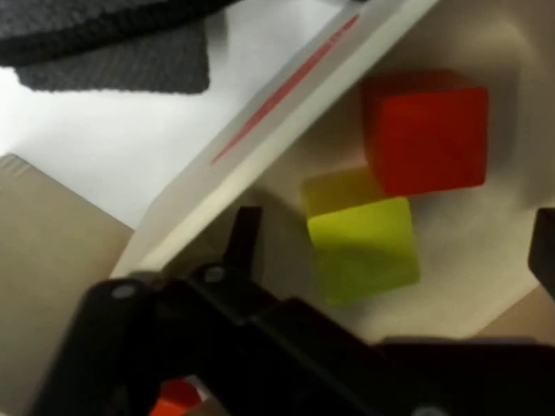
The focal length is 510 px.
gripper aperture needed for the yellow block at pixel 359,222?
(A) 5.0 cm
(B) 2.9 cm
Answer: (B)
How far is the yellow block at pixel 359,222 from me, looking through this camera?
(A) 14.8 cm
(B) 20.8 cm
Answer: (A)
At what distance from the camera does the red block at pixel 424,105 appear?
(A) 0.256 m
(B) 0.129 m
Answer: (B)
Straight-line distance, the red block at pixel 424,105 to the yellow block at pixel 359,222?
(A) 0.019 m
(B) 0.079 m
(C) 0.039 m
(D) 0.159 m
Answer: (C)
